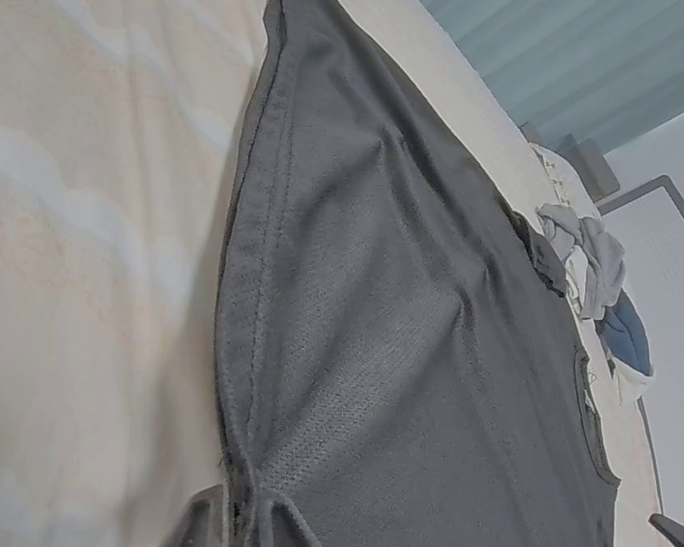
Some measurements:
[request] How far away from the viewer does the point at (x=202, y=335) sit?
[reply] Approximately 11.8 cm.
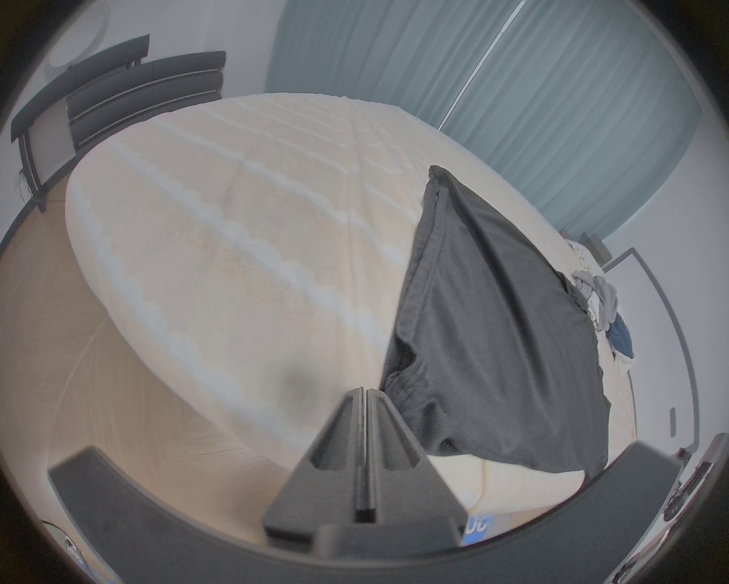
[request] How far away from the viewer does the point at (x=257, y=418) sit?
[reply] Approximately 8.3 cm.
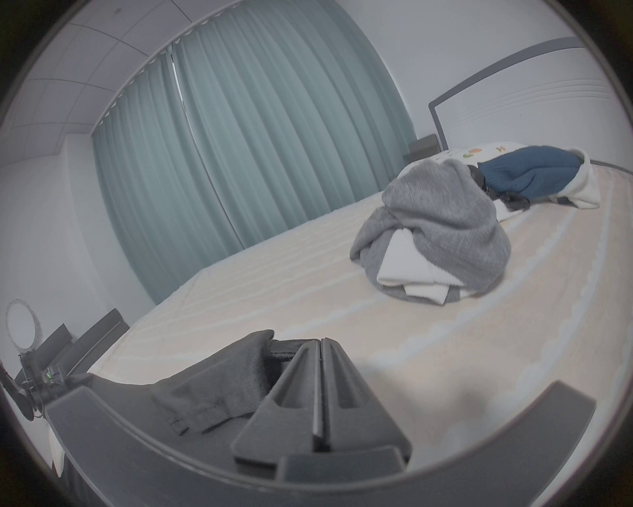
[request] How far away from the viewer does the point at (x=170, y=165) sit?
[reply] Approximately 114.9 cm.
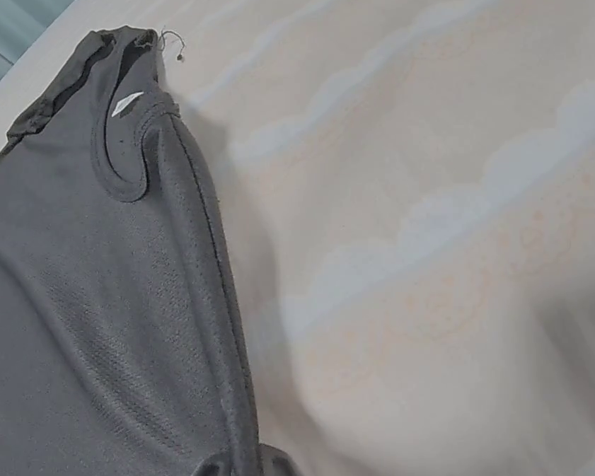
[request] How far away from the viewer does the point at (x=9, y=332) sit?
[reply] Approximately 15.7 cm.
